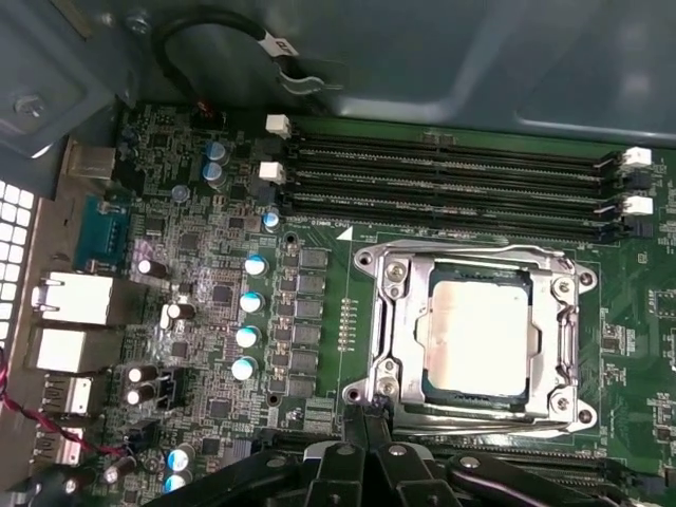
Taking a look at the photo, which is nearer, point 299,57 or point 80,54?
point 80,54

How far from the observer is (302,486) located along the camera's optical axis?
0.10 meters

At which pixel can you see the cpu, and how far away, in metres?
(477, 336), 0.166 metres

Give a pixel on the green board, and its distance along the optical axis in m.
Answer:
(211, 316), 0.175 m

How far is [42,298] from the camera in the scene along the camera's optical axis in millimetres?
145

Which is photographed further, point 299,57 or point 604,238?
point 604,238

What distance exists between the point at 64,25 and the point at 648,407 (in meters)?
0.24

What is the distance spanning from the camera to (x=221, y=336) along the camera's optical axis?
0.17 metres

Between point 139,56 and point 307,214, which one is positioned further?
point 307,214

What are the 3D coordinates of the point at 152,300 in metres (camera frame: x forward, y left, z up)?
(0.175, 0.077, -0.017)

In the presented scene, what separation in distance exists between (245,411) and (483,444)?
3.79 inches

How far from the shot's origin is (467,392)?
0.541 feet

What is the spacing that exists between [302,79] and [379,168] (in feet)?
0.16

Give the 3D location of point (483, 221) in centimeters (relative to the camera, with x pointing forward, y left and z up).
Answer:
(18.0, -6.3, 1.6)

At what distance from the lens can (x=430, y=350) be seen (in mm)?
167

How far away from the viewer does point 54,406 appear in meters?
0.15

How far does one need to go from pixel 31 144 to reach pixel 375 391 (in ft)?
0.48

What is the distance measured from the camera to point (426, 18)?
12.9 centimetres

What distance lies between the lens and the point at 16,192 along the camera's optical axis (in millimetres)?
134
